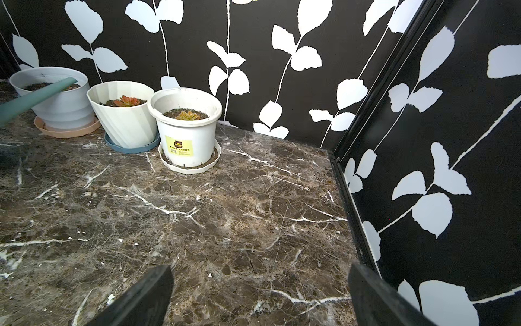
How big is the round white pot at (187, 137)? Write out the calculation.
Physical span ≈ 15.3 cm
Edges: (159, 135), (221, 112)
Span in pixels = √((221 − 159)² + (135 − 112)²) = 66 px
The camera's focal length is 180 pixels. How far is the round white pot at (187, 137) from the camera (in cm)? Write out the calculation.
Distance from the camera = focal length × physical span ÷ span in pixels = 180 × 15.3 ÷ 66 = 41.7 cm
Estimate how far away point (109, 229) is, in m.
0.345
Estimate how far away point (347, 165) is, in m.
0.696
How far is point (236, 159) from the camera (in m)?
0.558
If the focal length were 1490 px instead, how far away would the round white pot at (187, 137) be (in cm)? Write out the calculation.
Distance from the camera = focal length × physical span ÷ span in pixels = 1490 × 15.3 ÷ 66 = 345.4 cm
